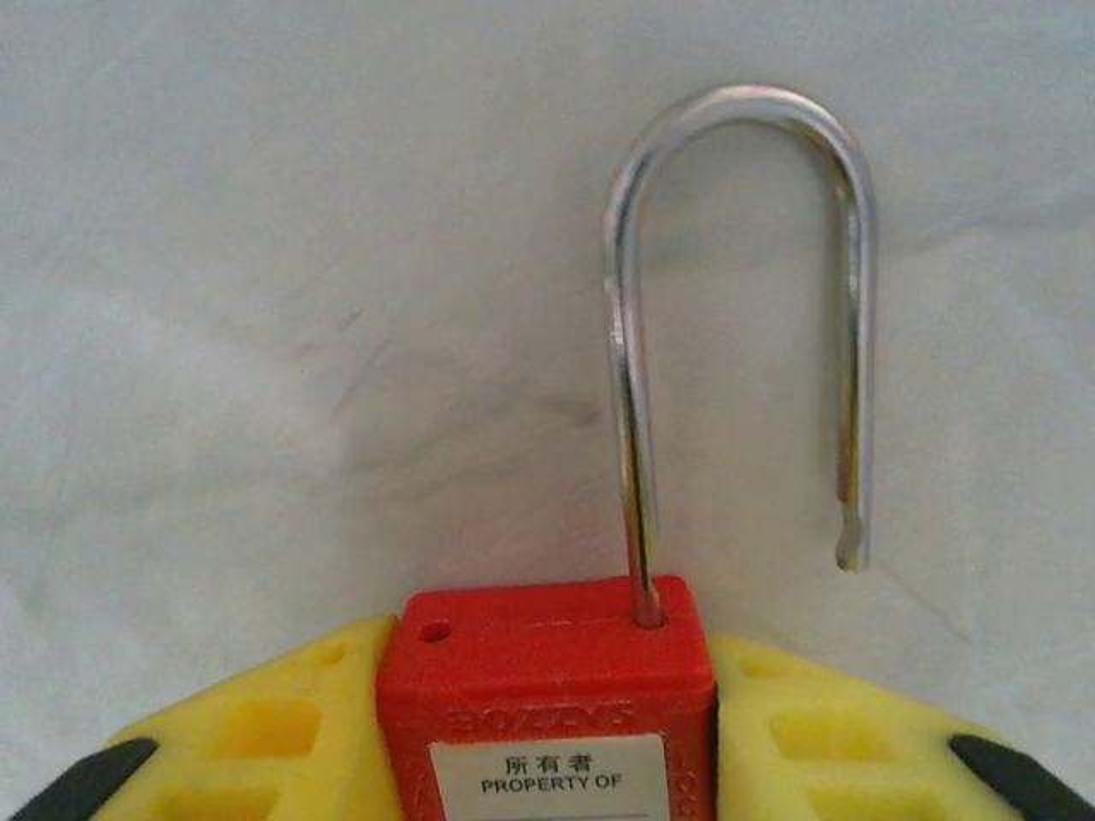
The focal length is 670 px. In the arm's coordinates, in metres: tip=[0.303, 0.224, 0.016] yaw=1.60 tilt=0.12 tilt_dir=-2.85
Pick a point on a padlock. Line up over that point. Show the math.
Padlock: pixel (544, 702)
Where the gripper would land: (550, 666)
Error right in the image ≈ 0.000 m
Error up in the image ≈ 0.009 m, after correcting for the viewing angle (in raw pixels, the point is below the landing spot)
Image right, in the arm's axes = (cos(yaw), sin(yaw)) = (cos(1.60), sin(1.60)) = (-0.029, 1.000)
Image up, in the arm's axes = (-sin(yaw), cos(yaw)) = (-1.000, -0.029)
Move = error right · image right + error up · image up = 0.000 · (-0.029, 1.000) + 0.009 · (-1.000, -0.029) = (-0.009, 0.000) m
Goal = tip + move = (0.303, 0.224) + (-0.009, 0.000) = (0.294, 0.224) m
Distance to move = √((-0.009)² + 0.000²) = 0.009 m
Lined up before the move (within 0.02 m)? 0.009 < 0.02, so yes
